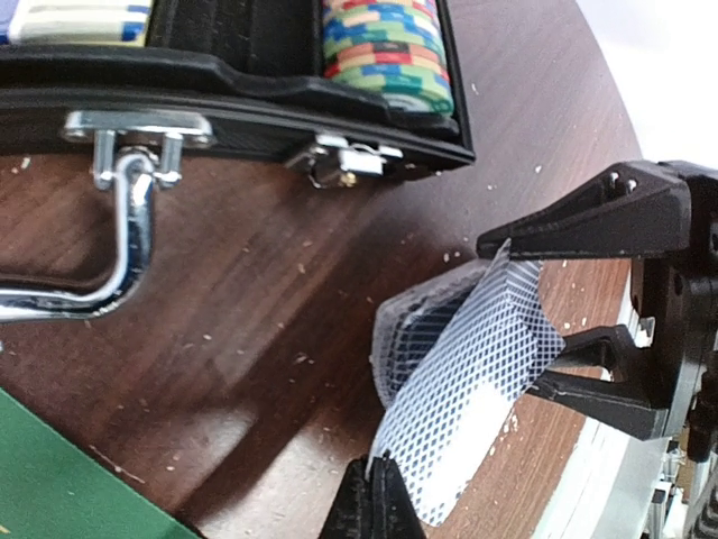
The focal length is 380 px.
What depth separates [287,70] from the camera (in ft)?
0.340

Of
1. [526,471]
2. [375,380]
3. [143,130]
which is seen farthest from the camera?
[526,471]

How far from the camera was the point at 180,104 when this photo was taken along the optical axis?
2.54 inches

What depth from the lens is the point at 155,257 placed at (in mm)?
89

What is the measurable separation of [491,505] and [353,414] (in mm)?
115

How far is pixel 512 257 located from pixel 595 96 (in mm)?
327

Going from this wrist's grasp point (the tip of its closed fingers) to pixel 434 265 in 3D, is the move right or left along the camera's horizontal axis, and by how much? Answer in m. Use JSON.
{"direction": "right", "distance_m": 0.025}

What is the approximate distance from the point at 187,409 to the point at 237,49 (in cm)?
10.7

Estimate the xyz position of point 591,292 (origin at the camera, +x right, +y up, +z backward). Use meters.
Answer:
(0.172, -0.009, -0.259)

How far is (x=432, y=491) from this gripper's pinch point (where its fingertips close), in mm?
23

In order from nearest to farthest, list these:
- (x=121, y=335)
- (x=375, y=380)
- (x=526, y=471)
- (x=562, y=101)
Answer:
(x=121, y=335)
(x=375, y=380)
(x=526, y=471)
(x=562, y=101)

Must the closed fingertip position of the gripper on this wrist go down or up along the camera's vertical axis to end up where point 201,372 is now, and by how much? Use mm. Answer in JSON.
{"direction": "up", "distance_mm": 27}

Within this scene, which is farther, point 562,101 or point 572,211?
point 562,101

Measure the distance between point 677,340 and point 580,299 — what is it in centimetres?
14.5

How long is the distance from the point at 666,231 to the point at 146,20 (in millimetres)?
150

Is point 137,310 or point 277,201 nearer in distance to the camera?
point 137,310

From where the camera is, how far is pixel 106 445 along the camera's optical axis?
7.7 cm

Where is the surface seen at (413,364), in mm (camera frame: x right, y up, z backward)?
(13, -25, -112)

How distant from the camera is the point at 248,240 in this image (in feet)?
0.347

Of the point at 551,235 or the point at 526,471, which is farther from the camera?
the point at 526,471

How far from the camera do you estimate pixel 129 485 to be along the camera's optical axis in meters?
0.079

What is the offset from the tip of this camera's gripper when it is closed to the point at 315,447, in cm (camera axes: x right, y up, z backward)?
(-1.9, -0.2, -2.1)

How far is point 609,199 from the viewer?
0.429ft

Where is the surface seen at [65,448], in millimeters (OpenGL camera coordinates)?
(-78, -43, -68)

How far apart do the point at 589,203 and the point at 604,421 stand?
0.089 metres

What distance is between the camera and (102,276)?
0.262 ft

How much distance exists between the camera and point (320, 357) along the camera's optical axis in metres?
0.118
